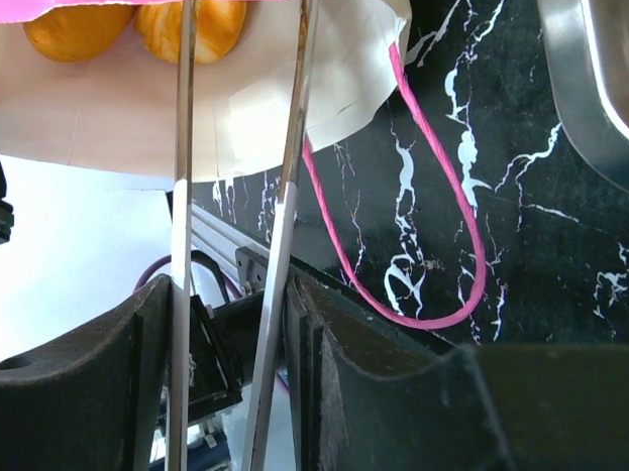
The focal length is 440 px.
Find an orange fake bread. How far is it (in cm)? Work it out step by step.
Location: (75, 31)
Edge pixels: (27, 35), (122, 32)
Size in pixels = √((122 - 27)² + (35 - 32)²) = 95 px
Physical size ≈ 5.1 cm
Depth = focal length × physical size / size in pixels = 440 × 5.1 / 95 = 23.6 cm
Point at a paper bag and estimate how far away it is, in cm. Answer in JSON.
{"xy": [84, 113], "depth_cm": 23.5}
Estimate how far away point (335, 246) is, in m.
0.264
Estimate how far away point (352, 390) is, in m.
0.068
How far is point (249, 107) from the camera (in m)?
0.243
